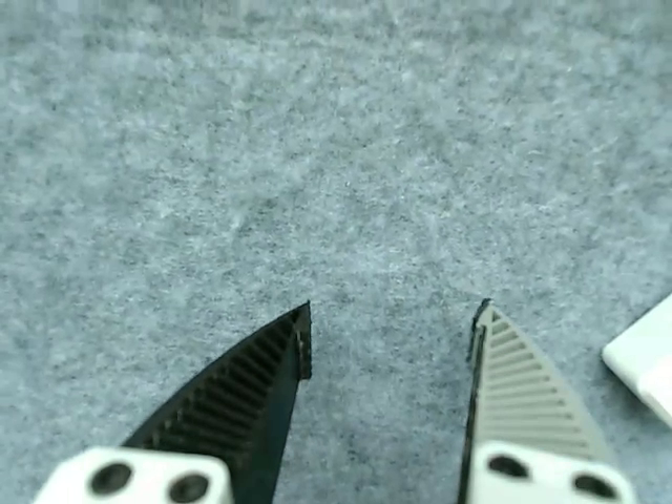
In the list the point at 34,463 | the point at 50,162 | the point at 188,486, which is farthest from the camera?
the point at 34,463

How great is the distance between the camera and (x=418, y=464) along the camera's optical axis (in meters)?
0.153

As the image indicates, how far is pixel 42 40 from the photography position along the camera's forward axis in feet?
0.380

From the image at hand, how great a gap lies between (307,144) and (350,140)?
0.011 metres

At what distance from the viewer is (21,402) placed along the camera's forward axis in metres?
0.146

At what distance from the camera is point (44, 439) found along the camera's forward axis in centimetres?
15.0

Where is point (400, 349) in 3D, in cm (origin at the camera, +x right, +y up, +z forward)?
(1.9, -2.9, 14.0)

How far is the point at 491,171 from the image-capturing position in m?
0.125

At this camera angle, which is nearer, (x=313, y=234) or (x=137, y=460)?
(x=137, y=460)

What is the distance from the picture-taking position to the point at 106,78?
0.388 ft

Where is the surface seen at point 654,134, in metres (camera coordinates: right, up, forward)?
(0.082, 0.030, 0.122)

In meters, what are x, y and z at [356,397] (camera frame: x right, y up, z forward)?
(0.006, -0.045, 0.146)

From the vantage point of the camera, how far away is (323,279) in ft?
0.440

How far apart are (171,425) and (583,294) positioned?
4.47 inches

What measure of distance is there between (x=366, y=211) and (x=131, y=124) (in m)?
0.065

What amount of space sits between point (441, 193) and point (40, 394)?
0.439ft

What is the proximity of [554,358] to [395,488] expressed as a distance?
0.066m

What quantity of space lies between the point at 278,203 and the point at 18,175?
0.069 m

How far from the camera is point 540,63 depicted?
11.7 cm

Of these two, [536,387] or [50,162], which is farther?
[50,162]

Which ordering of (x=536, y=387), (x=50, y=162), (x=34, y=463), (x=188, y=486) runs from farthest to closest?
(x=34, y=463) → (x=50, y=162) → (x=536, y=387) → (x=188, y=486)

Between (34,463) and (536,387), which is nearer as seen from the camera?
(536,387)

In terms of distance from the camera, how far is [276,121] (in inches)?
4.77
